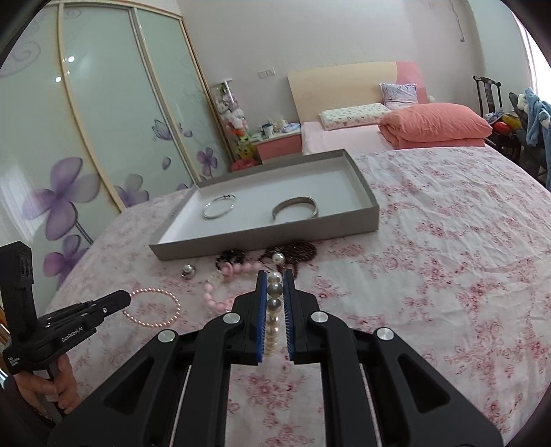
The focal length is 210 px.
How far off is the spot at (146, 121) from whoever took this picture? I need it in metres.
About 1.166 m.
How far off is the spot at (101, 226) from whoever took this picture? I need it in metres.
About 0.786 m.
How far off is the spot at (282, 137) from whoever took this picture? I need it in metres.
About 1.885 m.
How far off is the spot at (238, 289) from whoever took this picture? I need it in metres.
About 0.221 m.
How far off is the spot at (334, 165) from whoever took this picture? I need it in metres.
About 0.381 m.
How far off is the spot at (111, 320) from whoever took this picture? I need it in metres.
About 0.219 m.
